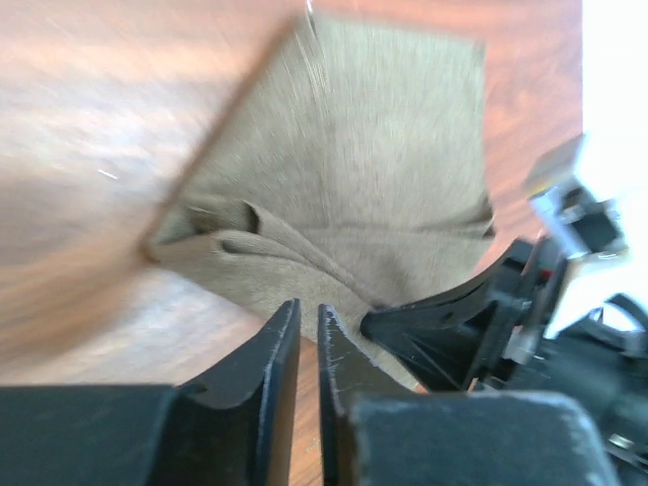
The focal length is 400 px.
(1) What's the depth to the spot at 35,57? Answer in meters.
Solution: About 0.153m.
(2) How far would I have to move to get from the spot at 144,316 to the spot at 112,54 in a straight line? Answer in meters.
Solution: About 0.120m.
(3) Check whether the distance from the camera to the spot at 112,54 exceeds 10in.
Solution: No.
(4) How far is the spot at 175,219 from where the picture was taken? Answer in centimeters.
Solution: About 19.5cm.
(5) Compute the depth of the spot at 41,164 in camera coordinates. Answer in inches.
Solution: About 6.2in.
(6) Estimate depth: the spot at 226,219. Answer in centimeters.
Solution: About 21.2cm.
